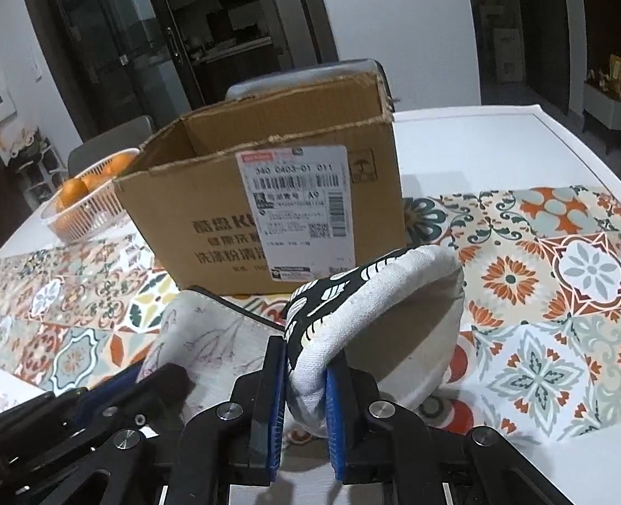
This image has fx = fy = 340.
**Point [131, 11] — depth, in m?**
1.229

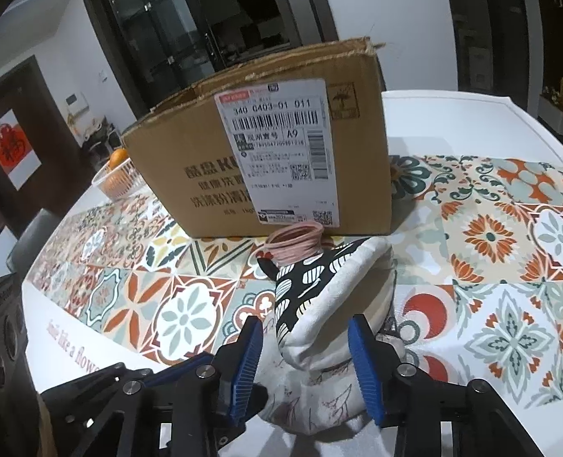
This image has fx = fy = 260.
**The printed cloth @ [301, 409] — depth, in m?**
0.113

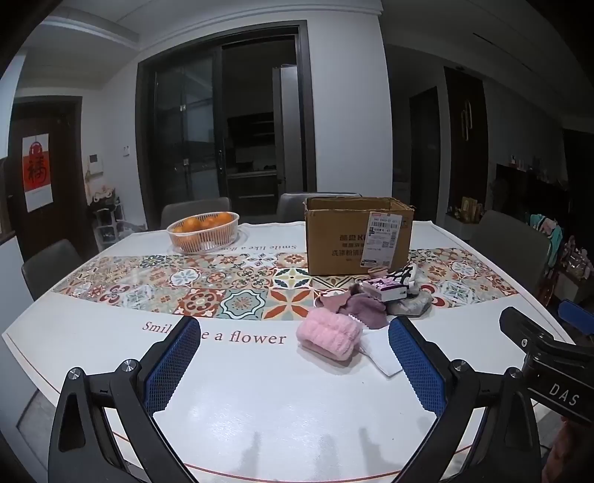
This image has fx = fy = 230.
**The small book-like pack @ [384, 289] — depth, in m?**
0.346

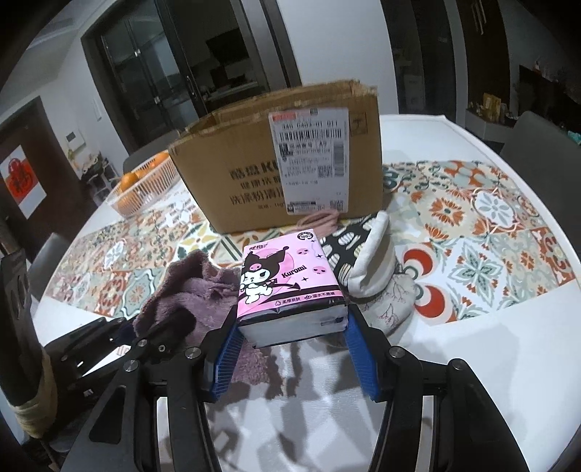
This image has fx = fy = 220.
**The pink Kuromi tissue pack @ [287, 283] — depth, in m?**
0.107

